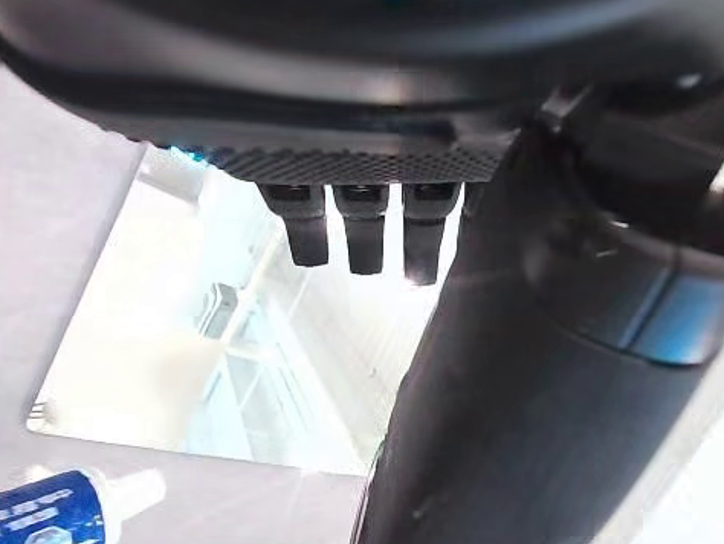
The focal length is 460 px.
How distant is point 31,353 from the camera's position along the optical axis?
1.728ft

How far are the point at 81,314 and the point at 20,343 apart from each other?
65 millimetres

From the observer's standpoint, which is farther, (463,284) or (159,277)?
(159,277)

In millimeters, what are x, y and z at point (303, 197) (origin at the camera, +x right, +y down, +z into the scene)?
(-17, -22, 142)

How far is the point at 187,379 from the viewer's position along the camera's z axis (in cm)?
60.1

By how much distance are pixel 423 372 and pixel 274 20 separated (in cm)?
5.0

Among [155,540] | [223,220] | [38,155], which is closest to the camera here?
[38,155]

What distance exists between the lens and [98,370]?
0.558 meters

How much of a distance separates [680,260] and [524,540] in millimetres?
47

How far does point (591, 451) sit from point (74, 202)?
0.547m

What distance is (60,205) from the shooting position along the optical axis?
491 millimetres

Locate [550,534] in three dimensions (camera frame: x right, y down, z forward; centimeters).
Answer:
(2.8, 3.8, 6.3)

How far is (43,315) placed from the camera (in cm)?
51.9

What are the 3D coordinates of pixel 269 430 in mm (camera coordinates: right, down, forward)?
(-135, 234, 680)

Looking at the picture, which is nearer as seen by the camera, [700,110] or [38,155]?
[700,110]

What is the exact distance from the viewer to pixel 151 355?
0.575 metres

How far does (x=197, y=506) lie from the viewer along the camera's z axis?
2.240ft

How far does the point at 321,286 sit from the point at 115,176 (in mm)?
258

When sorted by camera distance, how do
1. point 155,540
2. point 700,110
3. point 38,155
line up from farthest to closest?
1. point 155,540
2. point 38,155
3. point 700,110

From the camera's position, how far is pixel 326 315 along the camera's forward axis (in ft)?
2.113

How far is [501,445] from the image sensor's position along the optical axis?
0.198ft

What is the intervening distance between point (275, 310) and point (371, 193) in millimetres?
490

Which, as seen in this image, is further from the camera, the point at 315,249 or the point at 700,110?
the point at 315,249
